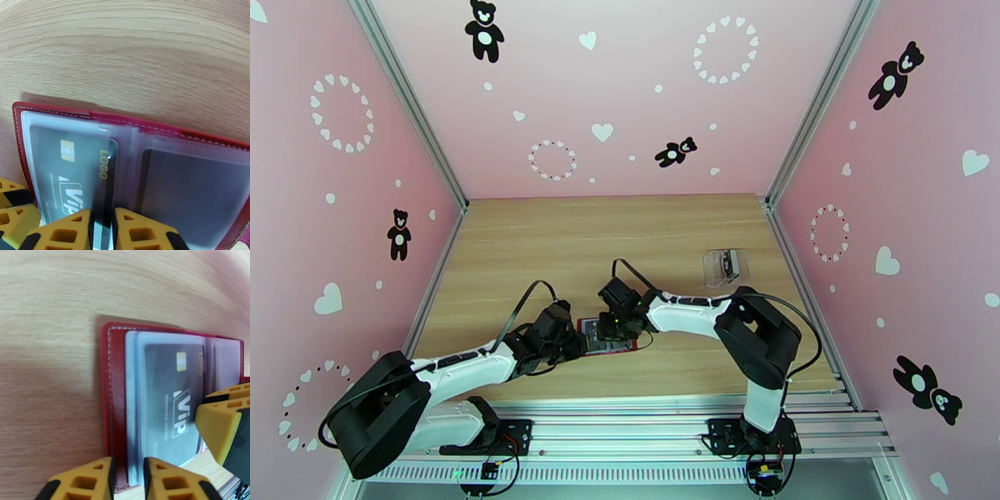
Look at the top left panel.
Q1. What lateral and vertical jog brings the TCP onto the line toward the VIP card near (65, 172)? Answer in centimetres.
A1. Left by 2.2 cm; up by 1.9 cm

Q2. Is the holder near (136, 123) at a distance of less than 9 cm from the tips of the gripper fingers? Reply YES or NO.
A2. YES

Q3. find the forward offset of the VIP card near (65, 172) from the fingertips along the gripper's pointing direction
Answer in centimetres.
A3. 1.5 cm

